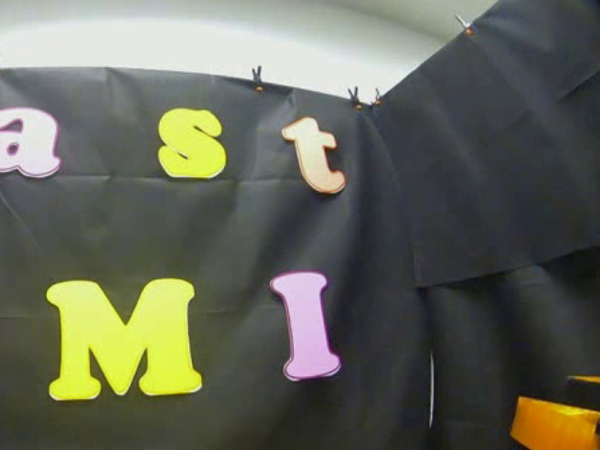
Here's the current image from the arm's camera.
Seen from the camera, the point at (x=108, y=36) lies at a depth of 1656 mm.
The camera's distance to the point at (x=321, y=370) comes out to 1037 mm.
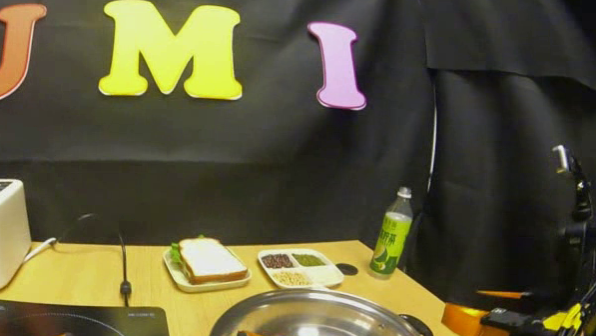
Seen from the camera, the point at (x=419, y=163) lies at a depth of 1080 mm.
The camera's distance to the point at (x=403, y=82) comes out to 1030 mm.
